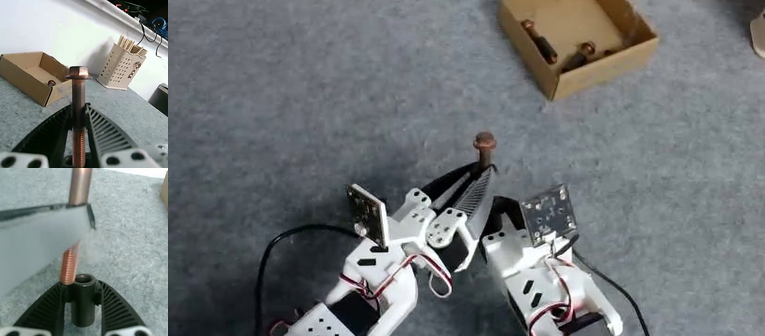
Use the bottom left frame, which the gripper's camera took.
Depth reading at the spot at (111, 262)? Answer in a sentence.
The camera sees the spot at (111, 262) at a depth of 23.8 centimetres.
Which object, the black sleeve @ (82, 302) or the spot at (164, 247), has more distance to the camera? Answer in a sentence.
Comparing the black sleeve @ (82, 302) with the spot at (164, 247), the object at greater depth is the spot at (164, 247).
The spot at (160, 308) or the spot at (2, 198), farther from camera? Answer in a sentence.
Comparing the spot at (160, 308) with the spot at (2, 198), the object at greater depth is the spot at (2, 198).
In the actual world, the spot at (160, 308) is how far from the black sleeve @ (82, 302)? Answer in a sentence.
The real-world distance between the spot at (160, 308) and the black sleeve @ (82, 302) is approximately 12.5 centimetres.
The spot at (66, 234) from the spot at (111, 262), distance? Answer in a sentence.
The segment joining the spot at (66, 234) and the spot at (111, 262) has a length of 17.7 centimetres.
